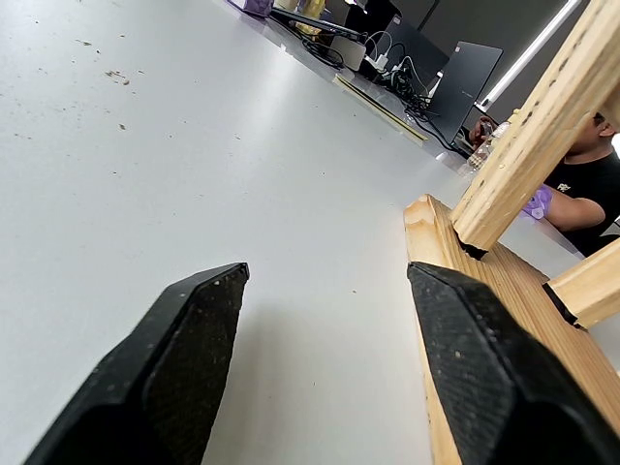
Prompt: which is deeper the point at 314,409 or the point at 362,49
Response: point at 362,49

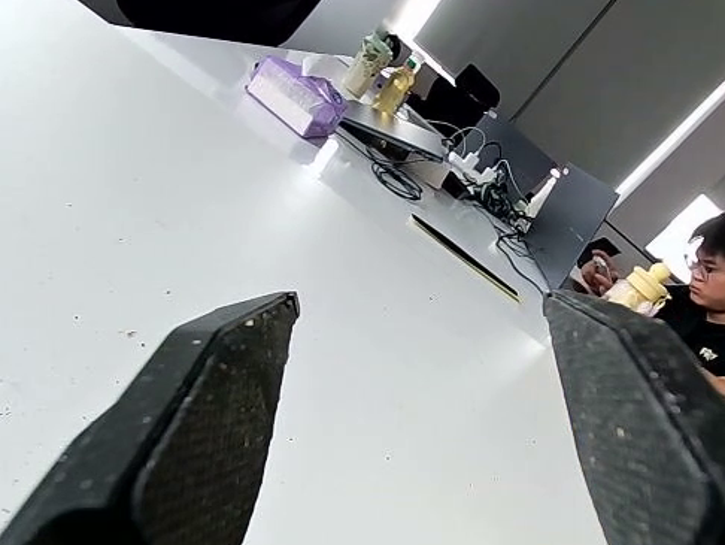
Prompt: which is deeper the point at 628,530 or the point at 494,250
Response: point at 494,250

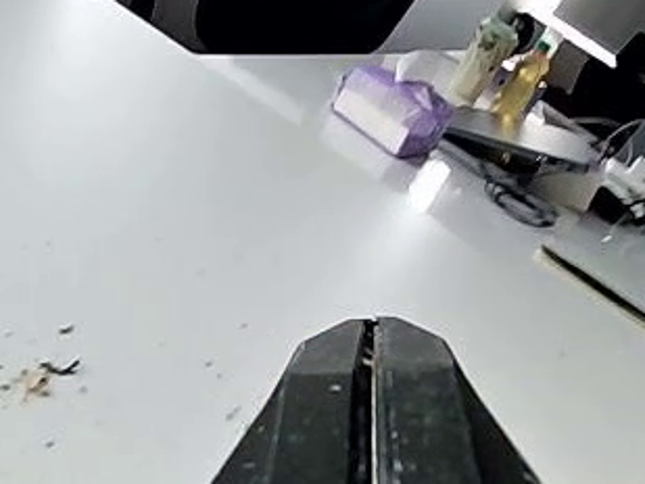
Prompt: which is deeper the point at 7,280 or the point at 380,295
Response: point at 380,295

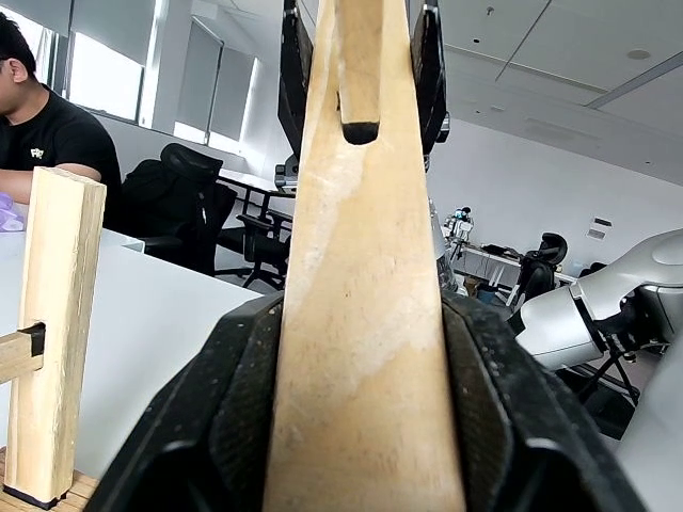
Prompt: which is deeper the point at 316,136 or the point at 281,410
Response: point at 316,136

